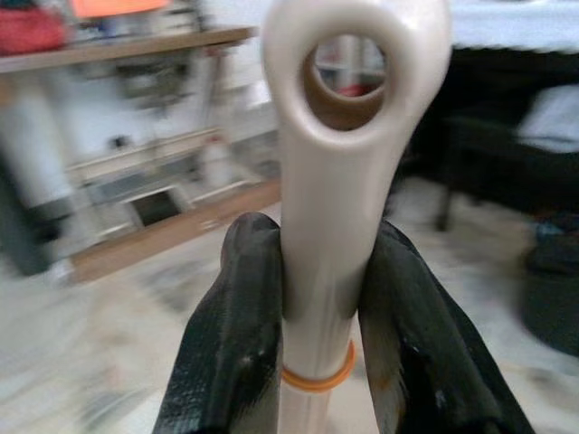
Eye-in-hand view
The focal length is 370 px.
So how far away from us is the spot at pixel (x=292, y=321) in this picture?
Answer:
0.09 m.
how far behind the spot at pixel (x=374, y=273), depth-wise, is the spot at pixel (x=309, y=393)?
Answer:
0.03 m.
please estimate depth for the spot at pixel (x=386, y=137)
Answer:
0.06 m.
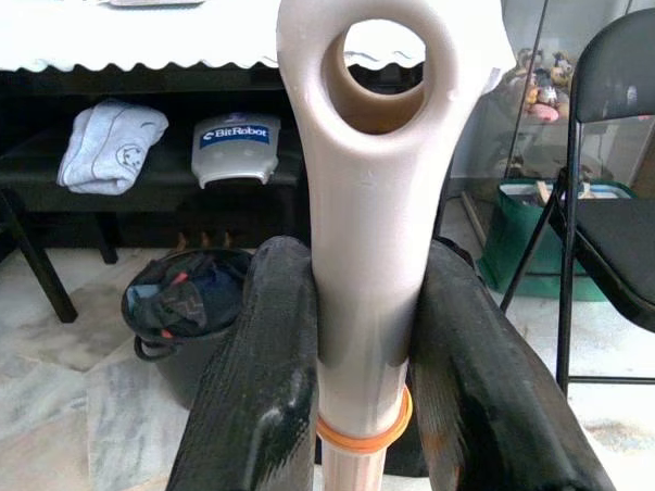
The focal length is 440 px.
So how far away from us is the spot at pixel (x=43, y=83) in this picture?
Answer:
0.82 m.
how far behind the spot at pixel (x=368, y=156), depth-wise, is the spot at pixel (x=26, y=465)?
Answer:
0.80 m.
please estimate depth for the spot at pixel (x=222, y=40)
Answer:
0.76 m.
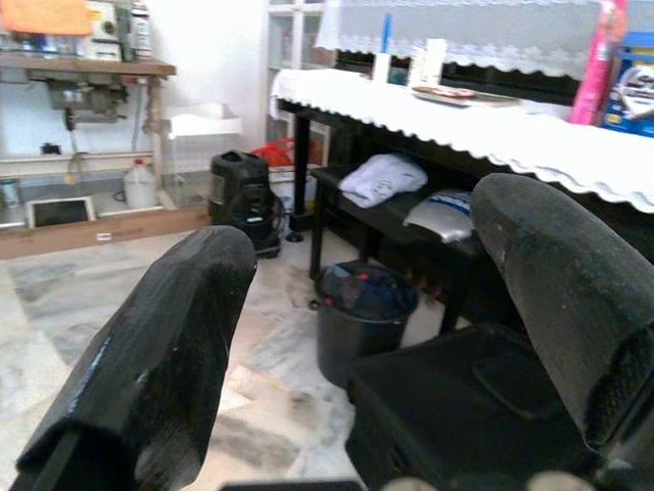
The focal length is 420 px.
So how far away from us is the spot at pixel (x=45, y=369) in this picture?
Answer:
1.08 m.
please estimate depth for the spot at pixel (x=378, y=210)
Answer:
1.14 m.
